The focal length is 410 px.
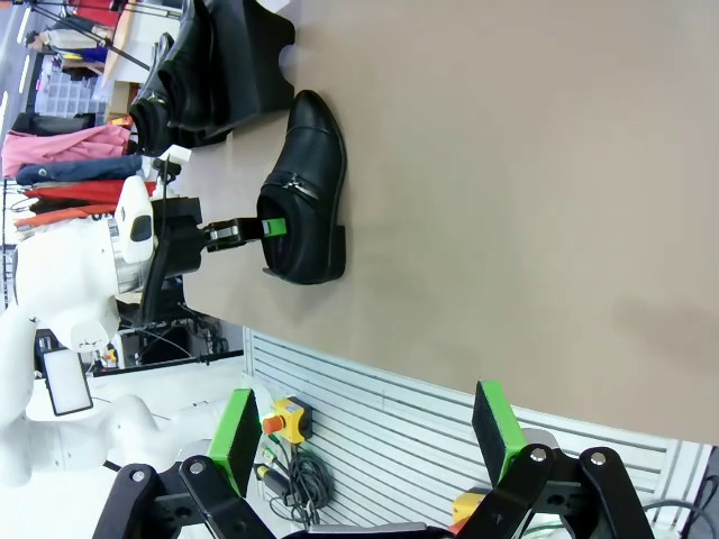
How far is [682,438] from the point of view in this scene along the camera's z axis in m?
0.248

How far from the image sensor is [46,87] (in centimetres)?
472.6

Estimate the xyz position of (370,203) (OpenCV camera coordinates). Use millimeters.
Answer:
(14, -93, 498)

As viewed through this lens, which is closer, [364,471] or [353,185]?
[353,185]

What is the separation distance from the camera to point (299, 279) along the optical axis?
0.508 metres

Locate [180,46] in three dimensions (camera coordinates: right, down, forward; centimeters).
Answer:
(-30.0, -39.0, 55.9)

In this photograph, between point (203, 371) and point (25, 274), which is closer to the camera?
point (25, 274)

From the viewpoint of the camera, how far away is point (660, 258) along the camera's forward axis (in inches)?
10.44

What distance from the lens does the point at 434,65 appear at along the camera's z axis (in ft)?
1.336

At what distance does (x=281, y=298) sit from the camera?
0.662m

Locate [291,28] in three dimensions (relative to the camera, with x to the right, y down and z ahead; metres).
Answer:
(-0.112, -0.413, 0.578)

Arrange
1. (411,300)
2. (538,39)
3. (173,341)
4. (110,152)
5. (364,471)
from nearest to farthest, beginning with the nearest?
(538,39), (411,300), (364,471), (110,152), (173,341)

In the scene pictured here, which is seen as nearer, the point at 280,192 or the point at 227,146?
the point at 280,192

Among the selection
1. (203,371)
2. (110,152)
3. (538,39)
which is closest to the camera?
(538,39)

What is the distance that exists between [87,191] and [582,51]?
6.606 ft

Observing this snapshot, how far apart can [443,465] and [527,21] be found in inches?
24.84

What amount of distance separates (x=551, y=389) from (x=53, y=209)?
2.087 metres

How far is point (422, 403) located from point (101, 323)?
485 mm

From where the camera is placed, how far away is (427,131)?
425 mm

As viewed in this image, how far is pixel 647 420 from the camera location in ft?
0.900

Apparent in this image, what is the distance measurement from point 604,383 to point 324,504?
0.739m

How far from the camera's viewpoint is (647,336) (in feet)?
0.907

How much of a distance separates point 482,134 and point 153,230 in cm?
36.0
